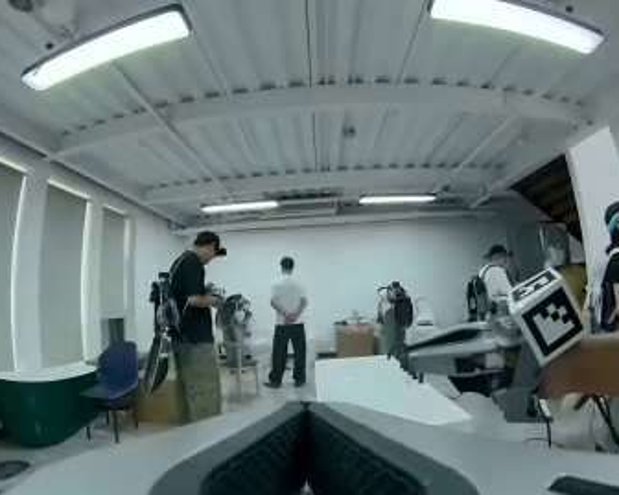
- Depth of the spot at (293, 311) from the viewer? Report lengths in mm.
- The camera is 3603mm from the spot at (293, 311).
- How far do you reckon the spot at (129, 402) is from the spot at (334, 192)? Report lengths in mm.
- About 4009mm apart.
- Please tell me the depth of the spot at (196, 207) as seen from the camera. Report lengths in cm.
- 474.6cm or so.
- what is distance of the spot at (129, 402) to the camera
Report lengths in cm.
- Its depth is about 238.0cm.
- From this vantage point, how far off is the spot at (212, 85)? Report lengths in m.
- Depth: 2.124m.
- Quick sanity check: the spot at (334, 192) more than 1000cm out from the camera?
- no
